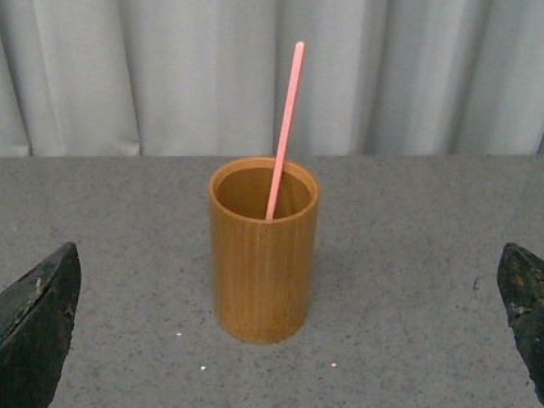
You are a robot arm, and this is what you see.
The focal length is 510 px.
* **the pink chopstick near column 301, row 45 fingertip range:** 12 inches
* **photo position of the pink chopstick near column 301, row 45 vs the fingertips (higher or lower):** higher
